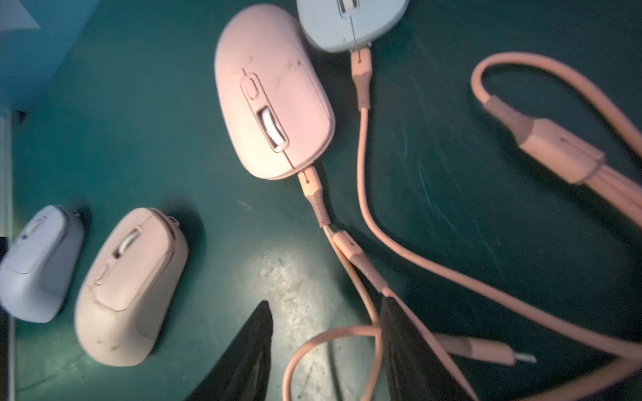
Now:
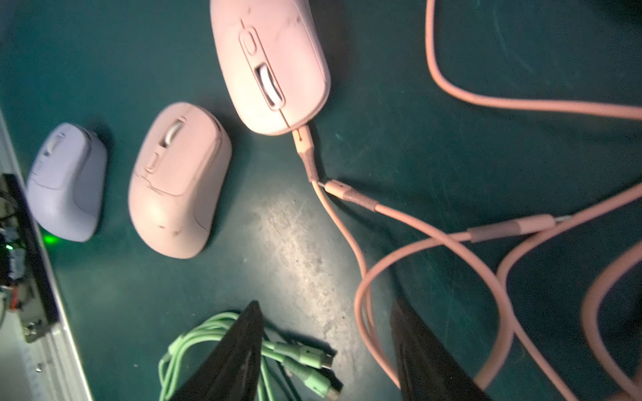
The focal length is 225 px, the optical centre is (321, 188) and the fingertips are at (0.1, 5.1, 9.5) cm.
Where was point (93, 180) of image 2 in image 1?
[64, 263]
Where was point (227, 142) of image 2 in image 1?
[182, 248]
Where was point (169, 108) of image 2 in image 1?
[132, 213]
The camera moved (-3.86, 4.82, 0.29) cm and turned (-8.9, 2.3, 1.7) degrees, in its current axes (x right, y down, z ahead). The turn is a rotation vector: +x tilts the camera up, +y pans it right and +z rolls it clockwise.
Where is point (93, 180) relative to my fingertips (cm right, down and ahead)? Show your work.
Match in image 1: (64, 263)
Lens distortion: small, but non-square pixels can throw off triangulation
Estimated depth ≈ 21.2 cm
Right of the camera ≈ -21.5 cm
Down from the camera ≈ -0.6 cm
From the fingertips = (right, down, depth) - fingertips = (-21.5, -0.6, 21.2) - (0.1, 5.1, 9.5) = (-21.6, -5.7, 11.7) cm
Would the fingertips close on that exact spot? no
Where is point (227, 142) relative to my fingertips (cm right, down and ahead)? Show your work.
Match in image 1: (182, 248)
Lens distortion: small, but non-square pixels can throw off triangulation
Estimated depth ≈ 15.2 cm
Right of the camera ≈ -6.4 cm
Down from the camera ≈ -2.9 cm
From the fingertips = (right, down, depth) - fingertips = (-6.4, -2.9, 15.2) - (0.1, 5.1, 9.5) = (-6.5, -8.0, 5.7) cm
Would the fingertips close on that exact spot? no
